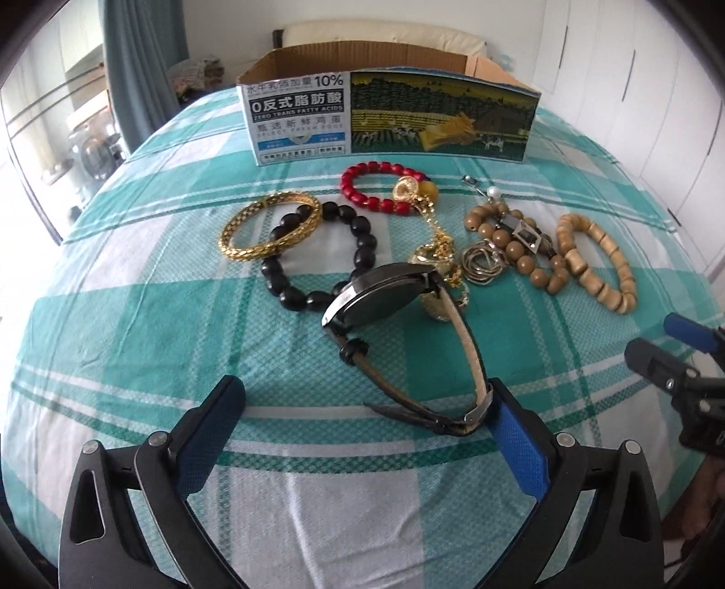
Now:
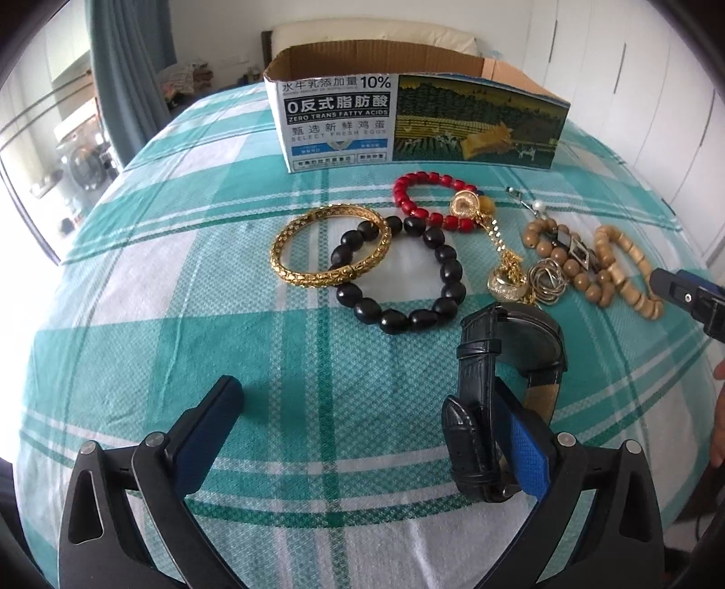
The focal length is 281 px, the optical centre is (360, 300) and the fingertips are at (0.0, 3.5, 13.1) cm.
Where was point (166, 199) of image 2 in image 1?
[154, 189]
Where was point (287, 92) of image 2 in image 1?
[251, 94]
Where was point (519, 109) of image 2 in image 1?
[481, 99]
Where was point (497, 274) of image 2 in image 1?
[420, 252]
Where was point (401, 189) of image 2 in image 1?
[348, 177]
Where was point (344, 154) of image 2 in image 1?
[305, 148]
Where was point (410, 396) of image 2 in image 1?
[306, 356]
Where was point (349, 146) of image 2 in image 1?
[309, 140]
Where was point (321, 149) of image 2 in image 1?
[283, 144]
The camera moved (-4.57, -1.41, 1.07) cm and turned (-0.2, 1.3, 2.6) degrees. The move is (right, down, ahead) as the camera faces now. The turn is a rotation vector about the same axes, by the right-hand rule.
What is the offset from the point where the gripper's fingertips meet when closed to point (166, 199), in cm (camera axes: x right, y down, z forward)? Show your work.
Same point in image 1: (154, 189)
Lens distortion: too large to triangulate
Depth by eye ≈ 19.7 cm
Right of the camera ≈ -17.5 cm
Down from the camera ≈ -9.1 cm
From the fingertips = (right, down, depth) - fingertips = (-17.5, -9.1, 19.7) - (0.0, 3.5, 13.1) = (-17.5, -12.6, 6.6) cm
Between the fingers? no
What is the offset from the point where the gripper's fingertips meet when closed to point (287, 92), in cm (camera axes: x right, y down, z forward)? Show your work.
Same point in image 1: (251, 94)
Lens distortion: too large to triangulate
Depth by eye ≈ 14.9 cm
Right of the camera ≈ -5.0 cm
Down from the camera ≈ -14.3 cm
From the fingertips = (right, down, depth) - fingertips = (-5.0, -14.3, 14.9) - (0.0, 3.5, 13.1) = (-5.0, -17.8, 1.8) cm
Between the fingers? no
